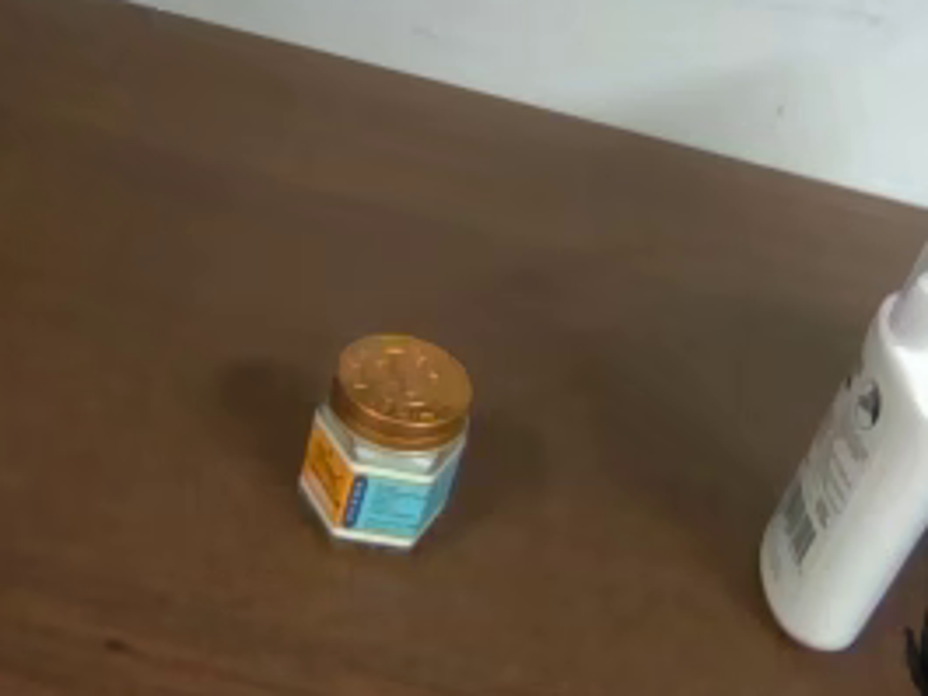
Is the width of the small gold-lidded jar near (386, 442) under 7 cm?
yes
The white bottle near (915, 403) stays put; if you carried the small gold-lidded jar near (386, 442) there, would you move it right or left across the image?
right
